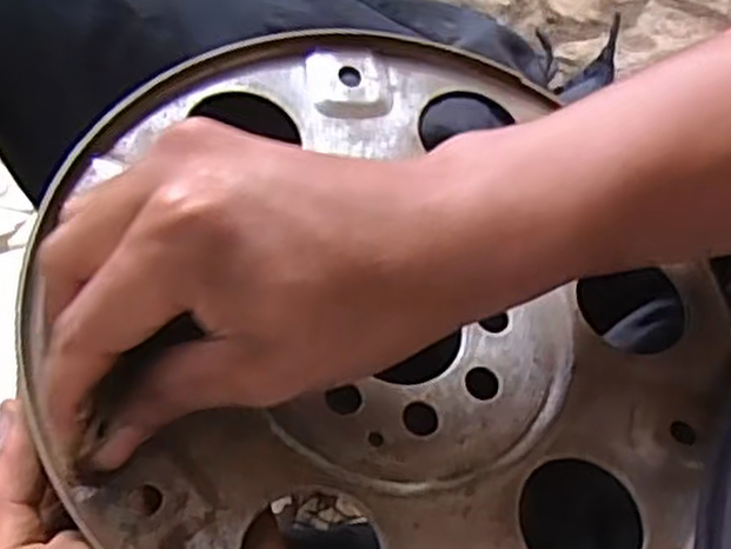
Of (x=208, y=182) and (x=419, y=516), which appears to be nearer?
(x=208, y=182)

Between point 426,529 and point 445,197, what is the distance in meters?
0.114

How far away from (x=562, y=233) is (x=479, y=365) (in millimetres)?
80

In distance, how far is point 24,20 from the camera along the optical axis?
375mm

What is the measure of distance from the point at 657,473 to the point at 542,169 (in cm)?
12.9

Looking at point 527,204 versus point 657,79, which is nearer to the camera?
point 527,204

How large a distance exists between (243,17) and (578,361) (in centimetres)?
20.1

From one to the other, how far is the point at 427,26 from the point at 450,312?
198 millimetres

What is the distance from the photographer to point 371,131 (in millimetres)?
374

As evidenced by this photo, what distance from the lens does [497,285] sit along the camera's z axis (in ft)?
0.870

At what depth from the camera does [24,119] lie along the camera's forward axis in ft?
1.302

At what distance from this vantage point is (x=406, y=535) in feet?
0.949

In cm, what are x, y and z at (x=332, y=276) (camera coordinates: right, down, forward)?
(-0.9, 0.1, 24.0)

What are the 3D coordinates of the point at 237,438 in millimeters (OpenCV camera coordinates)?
(-44, 57, 297)

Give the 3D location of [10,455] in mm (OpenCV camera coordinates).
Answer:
(-111, 57, 268)

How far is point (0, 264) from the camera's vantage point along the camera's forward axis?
2.964 ft

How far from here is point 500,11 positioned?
3.569 ft

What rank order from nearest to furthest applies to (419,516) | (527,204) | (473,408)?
(527,204), (419,516), (473,408)

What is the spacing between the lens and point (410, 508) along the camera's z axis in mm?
295

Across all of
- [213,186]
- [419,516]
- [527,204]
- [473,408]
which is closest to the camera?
[213,186]

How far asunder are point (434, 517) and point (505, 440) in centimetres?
4.3

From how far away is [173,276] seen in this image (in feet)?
0.769

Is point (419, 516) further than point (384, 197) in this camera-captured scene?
Yes
